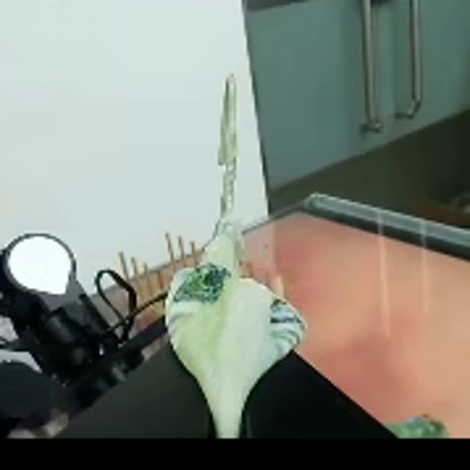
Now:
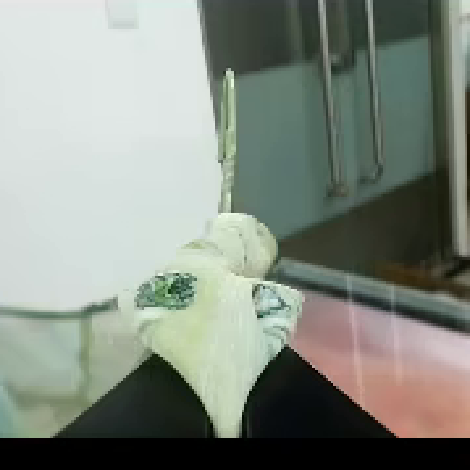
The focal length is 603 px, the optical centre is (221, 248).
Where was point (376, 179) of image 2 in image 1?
[413, 115]
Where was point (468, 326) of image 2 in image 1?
out of view
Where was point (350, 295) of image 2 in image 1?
[380, 228]
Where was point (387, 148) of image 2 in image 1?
[426, 81]
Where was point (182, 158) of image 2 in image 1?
[213, 86]
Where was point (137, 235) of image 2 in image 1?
[167, 163]
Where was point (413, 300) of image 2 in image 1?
[445, 235]
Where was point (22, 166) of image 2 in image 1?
[52, 90]
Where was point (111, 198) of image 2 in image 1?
[141, 125]
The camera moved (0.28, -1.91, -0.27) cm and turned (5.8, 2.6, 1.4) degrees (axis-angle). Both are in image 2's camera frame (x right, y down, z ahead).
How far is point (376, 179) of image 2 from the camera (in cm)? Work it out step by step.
In image 1: (413, 115)
Lens distortion: small
Without the rotation = (413, 115) rotated by (-5.8, -2.6, -1.4) degrees = (378, 175)
Disparity in y = 175 - 179 = -4 px, too small to triangulate
Depth by eye ≈ 247.0 cm
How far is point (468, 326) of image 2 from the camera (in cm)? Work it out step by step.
In image 1: out of view, so can't triangulate
Depth by eye ≈ 107.3 cm
